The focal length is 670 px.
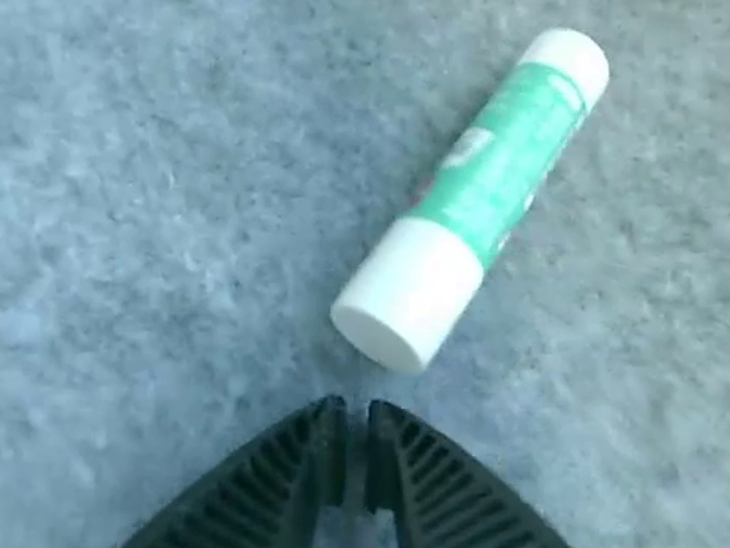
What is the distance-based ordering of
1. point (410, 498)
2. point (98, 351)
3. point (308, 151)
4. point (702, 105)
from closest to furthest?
point (410, 498) → point (98, 351) → point (308, 151) → point (702, 105)

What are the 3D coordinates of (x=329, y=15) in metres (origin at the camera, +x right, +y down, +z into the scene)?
(-0.008, -0.060, 0.157)

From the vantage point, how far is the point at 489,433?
12.5 cm

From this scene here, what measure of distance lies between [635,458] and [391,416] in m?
0.053

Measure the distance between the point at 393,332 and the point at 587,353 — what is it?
0.156 ft

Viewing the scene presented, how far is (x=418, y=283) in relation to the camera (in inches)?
4.50

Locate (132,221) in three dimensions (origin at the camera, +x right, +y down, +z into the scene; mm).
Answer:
(-44, -10, 129)

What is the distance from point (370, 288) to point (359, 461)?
0.031 m

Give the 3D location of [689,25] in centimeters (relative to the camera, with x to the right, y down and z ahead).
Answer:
(8.7, -6.7, 17.9)

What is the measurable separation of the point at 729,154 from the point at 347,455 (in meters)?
0.121

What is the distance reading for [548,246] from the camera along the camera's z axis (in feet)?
0.471

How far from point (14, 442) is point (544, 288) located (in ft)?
0.335

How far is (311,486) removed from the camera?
0.105 metres

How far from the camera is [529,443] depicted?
126mm

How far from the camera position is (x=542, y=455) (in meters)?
0.126

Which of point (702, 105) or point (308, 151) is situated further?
point (702, 105)

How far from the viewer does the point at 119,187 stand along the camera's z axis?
131mm

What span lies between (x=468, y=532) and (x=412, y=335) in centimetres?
3.4

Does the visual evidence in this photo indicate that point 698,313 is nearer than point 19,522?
No

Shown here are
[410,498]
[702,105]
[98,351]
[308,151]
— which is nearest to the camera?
[410,498]

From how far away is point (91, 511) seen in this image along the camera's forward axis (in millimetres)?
109

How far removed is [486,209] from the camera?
123 mm
